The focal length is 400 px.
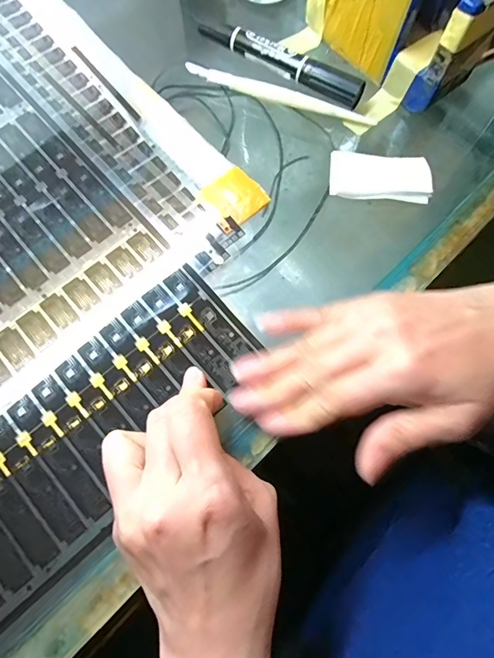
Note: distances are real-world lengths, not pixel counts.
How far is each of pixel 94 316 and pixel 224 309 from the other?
0.08m

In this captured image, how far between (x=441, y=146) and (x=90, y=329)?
0.49m

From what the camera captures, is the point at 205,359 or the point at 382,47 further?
the point at 382,47

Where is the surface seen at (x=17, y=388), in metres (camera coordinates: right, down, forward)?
(-0.132, 0.034, 0.233)

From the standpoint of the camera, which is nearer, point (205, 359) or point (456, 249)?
point (205, 359)

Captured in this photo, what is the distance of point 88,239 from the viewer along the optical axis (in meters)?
0.27

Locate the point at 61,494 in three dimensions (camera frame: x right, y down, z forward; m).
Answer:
(-0.101, 0.090, 0.220)

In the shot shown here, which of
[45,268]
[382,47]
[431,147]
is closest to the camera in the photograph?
[45,268]

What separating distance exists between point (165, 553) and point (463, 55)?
344mm

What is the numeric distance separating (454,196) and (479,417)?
1.321ft

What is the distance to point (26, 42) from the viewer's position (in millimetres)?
319

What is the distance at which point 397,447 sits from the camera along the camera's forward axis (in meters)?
0.20

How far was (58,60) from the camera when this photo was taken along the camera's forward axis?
31.4 centimetres

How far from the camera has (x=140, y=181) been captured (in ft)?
0.92

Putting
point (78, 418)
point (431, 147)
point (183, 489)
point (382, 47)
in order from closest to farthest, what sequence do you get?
point (183, 489) < point (78, 418) < point (382, 47) < point (431, 147)

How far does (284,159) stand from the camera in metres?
0.51

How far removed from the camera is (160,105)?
30.4cm

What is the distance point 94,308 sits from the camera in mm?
249

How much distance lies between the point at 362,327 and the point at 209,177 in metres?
0.15

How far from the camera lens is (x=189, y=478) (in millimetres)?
172

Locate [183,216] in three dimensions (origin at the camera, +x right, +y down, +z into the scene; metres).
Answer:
(-0.043, -0.075, 0.271)

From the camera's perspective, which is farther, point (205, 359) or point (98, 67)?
point (98, 67)

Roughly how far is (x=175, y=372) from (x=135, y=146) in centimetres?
16.6
